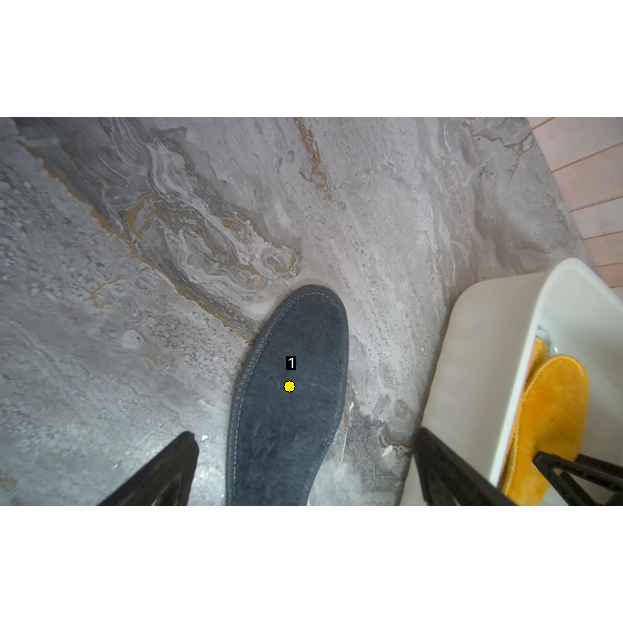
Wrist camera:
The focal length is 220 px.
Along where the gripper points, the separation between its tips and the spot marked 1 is 0.053 m.
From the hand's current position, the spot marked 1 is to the left.
